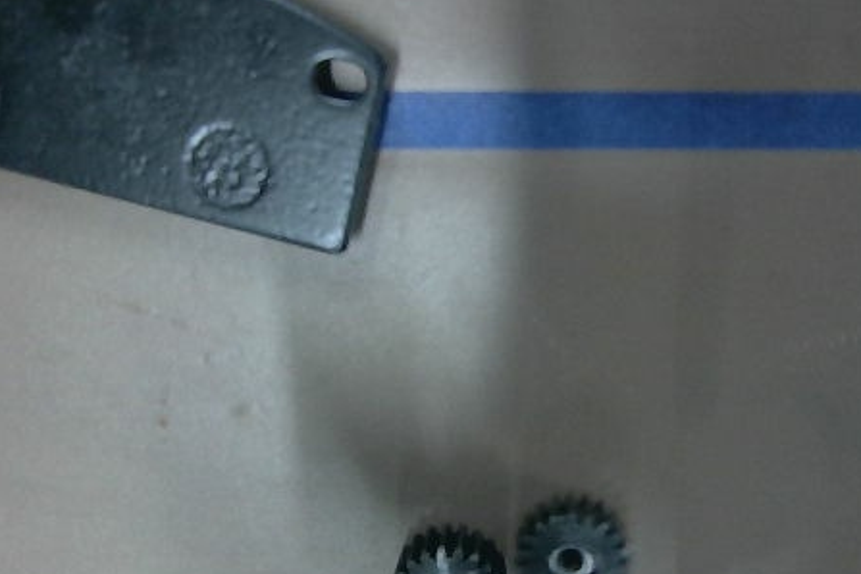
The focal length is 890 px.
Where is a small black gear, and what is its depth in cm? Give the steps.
Location: (571, 542)
Endpoints: (517, 556), (626, 556)
Span in the image = 626 − 517 = 109 px
Actual span ≈ 2.1 cm
Distance from the camera = focal length × actual span ÷ span in the image = 890 × 2.1 ÷ 109 = 17.1 cm
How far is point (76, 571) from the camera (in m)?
0.178
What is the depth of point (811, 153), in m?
0.161
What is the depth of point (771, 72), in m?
0.158
